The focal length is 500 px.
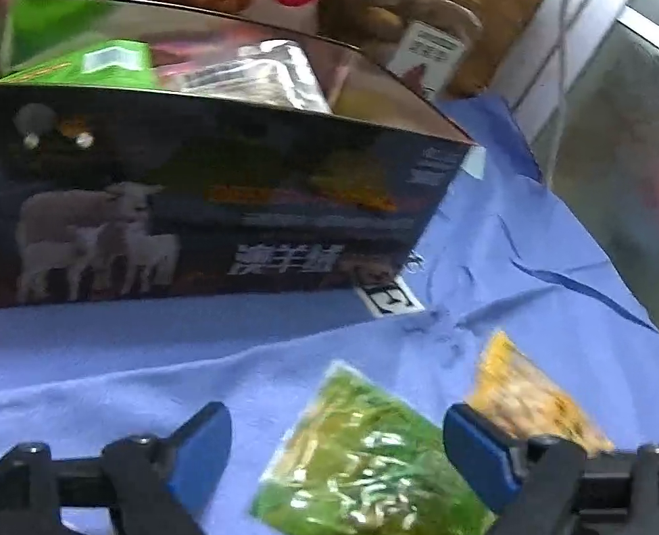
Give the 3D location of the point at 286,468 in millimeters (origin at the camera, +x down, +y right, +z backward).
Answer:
(64, -14, -152)

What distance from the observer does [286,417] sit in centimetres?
16.5

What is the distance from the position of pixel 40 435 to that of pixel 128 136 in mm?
91

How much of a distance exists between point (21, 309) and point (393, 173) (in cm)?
15.3

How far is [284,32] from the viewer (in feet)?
0.86

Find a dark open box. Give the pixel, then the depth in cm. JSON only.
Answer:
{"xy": [199, 212], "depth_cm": 16.9}

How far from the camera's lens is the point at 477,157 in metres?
0.43

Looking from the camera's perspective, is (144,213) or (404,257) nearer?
(144,213)

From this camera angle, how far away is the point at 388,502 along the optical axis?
153 millimetres

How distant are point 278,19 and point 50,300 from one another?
0.20m

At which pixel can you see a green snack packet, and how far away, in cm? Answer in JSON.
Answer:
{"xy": [374, 482], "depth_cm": 15.8}

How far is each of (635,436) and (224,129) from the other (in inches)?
11.03

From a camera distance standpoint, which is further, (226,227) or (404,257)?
(404,257)

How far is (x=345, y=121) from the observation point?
172 millimetres

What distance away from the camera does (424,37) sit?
0.32 metres

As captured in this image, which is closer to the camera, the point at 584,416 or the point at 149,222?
the point at 149,222

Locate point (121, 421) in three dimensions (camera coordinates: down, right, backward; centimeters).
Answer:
(4.6, -6.3, -13.7)

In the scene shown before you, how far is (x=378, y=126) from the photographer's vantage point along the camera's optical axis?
0.18 m

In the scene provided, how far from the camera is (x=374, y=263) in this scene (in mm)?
237
